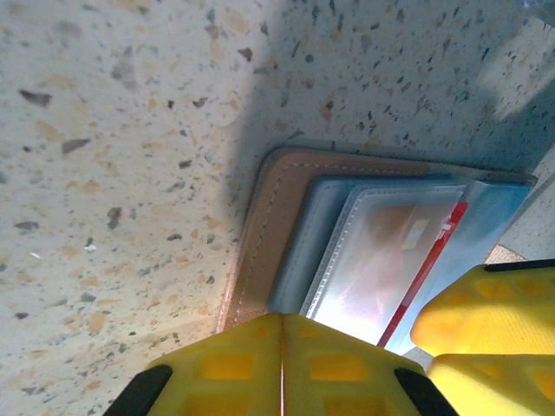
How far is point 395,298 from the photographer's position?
0.125m

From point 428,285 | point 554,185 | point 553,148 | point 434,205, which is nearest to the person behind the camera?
point 434,205

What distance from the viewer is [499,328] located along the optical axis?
0.112m

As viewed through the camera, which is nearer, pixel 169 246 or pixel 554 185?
pixel 169 246

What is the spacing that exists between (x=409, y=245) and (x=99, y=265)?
0.091 metres

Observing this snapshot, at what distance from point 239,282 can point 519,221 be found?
0.662ft

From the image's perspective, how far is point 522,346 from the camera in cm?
11.2

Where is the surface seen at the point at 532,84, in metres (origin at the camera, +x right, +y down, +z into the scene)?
(0.092, -0.044, 0.120)

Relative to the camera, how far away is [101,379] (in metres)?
0.076

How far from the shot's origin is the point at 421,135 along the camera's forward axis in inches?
3.83

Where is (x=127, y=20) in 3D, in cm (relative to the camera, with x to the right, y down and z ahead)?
(-2.0, -2.5, 4.4)

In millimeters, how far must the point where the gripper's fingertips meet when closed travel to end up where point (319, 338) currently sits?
22

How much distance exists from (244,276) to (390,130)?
53 millimetres

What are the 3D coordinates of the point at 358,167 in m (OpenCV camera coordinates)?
(0.021, -0.010, 0.086)

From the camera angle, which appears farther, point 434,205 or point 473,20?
point 434,205

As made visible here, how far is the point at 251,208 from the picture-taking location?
0.243ft

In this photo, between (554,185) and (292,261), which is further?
(554,185)

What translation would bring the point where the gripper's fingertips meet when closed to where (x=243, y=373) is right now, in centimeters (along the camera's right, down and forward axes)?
(-0.8, 0.0, -2.5)

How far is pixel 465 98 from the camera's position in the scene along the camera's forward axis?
3.95 inches

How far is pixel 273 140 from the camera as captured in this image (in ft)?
0.225

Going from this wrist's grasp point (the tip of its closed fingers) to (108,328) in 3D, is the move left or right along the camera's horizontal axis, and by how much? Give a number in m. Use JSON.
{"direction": "left", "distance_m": 0.037}

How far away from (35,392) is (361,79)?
0.308 ft

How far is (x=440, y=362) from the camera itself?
9.5 centimetres

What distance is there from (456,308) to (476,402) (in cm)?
3.2

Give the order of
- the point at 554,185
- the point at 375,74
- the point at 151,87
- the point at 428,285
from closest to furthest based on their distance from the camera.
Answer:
1. the point at 151,87
2. the point at 375,74
3. the point at 428,285
4. the point at 554,185

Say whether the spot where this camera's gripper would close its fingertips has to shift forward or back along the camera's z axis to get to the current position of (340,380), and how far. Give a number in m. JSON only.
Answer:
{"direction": "back", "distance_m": 0.034}
